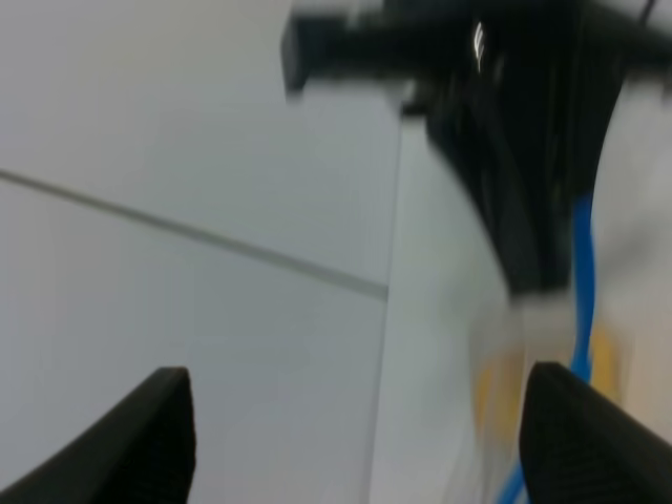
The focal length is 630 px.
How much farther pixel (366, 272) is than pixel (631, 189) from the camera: 21.6cm.
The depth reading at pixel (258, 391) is 53.9cm.
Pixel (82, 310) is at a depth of 53.0cm.
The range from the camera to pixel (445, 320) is 49.3cm.
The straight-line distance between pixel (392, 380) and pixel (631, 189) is 24.2cm.
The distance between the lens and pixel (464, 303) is 48.1cm.
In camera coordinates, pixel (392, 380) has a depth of 52.9cm.
